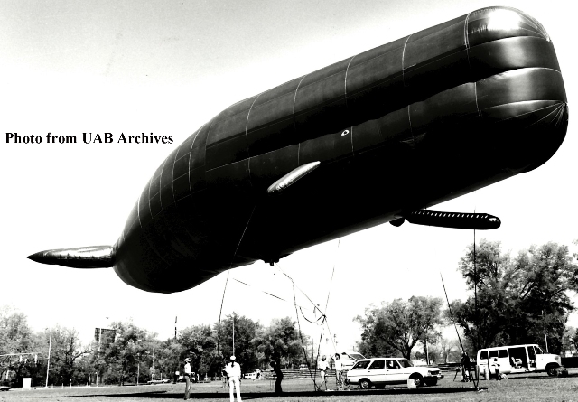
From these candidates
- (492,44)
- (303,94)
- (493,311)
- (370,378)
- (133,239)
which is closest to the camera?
(492,44)

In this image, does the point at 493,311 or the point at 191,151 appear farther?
the point at 493,311

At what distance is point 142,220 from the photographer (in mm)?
20594

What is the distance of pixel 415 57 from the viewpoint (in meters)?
13.0

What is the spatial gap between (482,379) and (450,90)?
24.9m

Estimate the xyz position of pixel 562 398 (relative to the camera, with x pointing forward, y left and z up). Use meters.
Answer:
(14.66, -7.96, -5.76)

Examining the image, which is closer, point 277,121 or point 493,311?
point 277,121

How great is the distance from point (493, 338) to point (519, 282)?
24.0 feet

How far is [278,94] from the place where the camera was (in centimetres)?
1573

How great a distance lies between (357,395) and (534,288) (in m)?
45.4

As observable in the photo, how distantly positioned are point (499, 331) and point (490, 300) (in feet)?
12.9

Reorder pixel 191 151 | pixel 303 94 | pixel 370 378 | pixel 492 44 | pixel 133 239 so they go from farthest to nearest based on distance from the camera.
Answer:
pixel 370 378
pixel 133 239
pixel 191 151
pixel 303 94
pixel 492 44

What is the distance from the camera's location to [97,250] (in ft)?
83.9

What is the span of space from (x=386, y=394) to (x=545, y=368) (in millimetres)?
18105

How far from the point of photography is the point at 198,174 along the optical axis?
16.9 metres

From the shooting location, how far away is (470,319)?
5966 cm

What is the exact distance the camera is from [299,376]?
6112cm

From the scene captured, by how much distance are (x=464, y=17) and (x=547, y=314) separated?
52.4m

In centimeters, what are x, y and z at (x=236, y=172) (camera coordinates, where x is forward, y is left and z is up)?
(1584, 166, 88)

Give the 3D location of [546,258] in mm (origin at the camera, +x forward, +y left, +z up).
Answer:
(58250, -29857, -6693)

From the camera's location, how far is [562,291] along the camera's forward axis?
56219mm

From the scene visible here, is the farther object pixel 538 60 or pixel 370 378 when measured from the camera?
pixel 370 378

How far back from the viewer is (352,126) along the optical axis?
14.1 m
